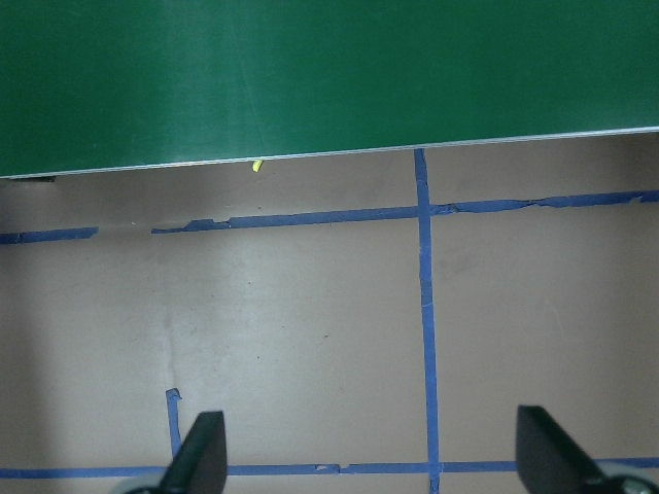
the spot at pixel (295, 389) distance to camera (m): 0.452
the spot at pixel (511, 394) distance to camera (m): 0.435
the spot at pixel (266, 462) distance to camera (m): 0.462
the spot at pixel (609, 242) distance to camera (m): 0.413
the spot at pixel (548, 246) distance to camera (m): 0.418
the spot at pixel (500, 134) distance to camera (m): 0.337
